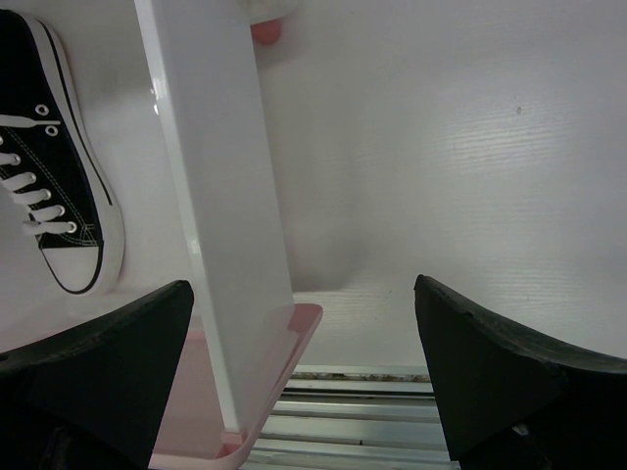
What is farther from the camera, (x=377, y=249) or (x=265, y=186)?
(x=377, y=249)

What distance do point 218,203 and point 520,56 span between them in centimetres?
29.0

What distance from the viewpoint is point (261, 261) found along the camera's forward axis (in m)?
0.262

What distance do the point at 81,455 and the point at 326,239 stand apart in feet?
1.041

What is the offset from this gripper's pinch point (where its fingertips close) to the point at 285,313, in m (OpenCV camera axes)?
(-0.019, 0.041, 0.160)

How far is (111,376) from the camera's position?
91 mm

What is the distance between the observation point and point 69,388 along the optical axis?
76mm

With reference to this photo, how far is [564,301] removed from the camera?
0.340m

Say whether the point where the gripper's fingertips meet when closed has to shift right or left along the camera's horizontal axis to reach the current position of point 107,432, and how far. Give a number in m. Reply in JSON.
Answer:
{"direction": "left", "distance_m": 0.044}

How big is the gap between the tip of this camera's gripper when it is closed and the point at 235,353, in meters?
0.075

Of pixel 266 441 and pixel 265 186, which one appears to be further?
pixel 266 441

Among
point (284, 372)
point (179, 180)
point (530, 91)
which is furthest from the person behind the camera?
point (530, 91)

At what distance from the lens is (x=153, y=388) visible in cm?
11.5

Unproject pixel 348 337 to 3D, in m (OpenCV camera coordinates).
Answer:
(0.034, 0.102, 0.396)

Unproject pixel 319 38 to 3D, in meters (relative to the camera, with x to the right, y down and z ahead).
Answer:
(0.004, -0.190, 0.367)

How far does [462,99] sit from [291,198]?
0.601 ft

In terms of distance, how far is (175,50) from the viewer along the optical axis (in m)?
0.172

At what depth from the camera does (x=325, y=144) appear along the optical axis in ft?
1.237

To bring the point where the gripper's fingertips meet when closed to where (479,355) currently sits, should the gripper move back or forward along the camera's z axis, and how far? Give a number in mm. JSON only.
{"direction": "back", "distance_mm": 59}

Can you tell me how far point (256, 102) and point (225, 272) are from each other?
5.87 inches

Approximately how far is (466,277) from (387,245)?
0.258 ft

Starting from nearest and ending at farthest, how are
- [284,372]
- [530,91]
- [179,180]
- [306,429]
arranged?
[179,180], [284,372], [530,91], [306,429]

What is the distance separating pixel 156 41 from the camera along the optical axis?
0.157m

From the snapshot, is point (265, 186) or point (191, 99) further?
point (265, 186)

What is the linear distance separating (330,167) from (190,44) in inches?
8.14

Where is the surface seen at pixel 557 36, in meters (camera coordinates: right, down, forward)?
(0.201, -0.167, 0.317)

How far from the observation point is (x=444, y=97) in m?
0.345
